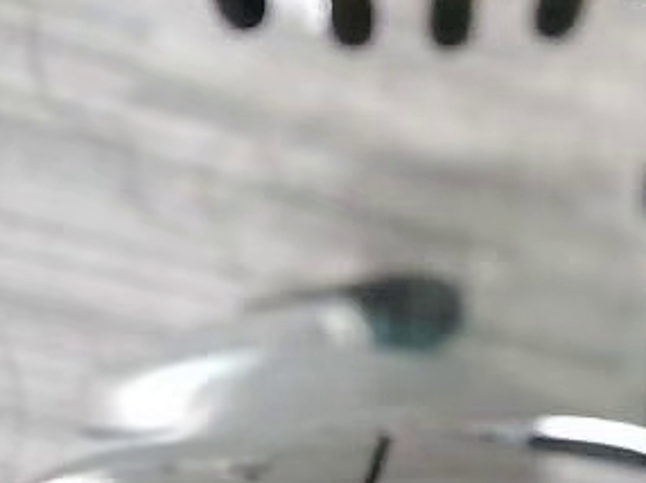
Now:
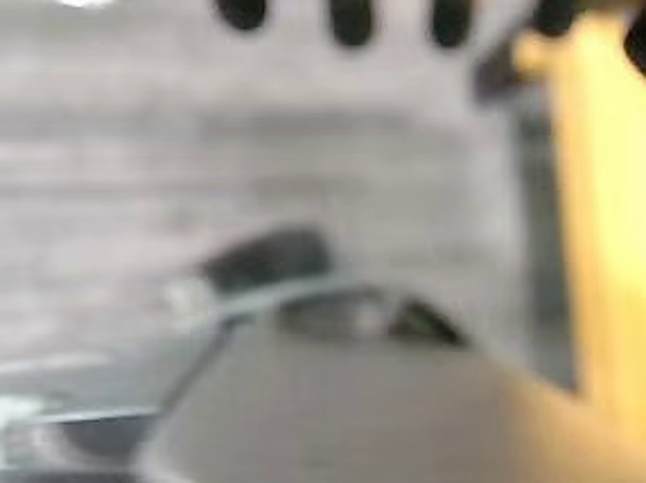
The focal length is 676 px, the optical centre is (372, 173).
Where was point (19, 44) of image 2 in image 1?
[243, 40]
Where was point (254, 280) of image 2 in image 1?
[391, 315]
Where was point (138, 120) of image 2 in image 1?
[326, 136]
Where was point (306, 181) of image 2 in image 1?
[463, 237]
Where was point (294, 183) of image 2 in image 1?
[452, 236]
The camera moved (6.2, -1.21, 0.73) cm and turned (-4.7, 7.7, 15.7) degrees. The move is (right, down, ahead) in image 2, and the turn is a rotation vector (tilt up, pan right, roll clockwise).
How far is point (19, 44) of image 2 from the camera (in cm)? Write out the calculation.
Match in image 1: (243, 40)
Lens distortion: small
With the camera's turn undone = (243, 40) rotated by (4.7, -7.7, -15.7) degrees = (102, 31)
Parallax in x = 102 − 19 = 83 px
Pixels from centre = 102 − 372 = -270 px
Depth = (focal length × move right − pixels from centre × move ahead) / parallax = (676 × 6.2 − (-270) × 0.73) / 83 = (4191.2 − (-197.1)) / 83 = 4388.3 / 83 = 52.9 cm
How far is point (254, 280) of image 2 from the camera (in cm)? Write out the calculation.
Match in image 1: (391, 315)
Lens distortion: small
With the camera's turn undone = (391, 315) rotated by (4.7, -7.7, -15.7) degrees = (331, 261)
Parallax in x = 331 − 254 = 77 px
Pixels from centre = 331 − 372 = -41 px
Depth = (focal length × move right − pixels from centre × move ahead) / parallax = (676 × 6.2 − (-41) × 0.73) / 77 = (4191.2 − (-29.93)) / 77 = 4221.13 / 77 = 54.8 cm
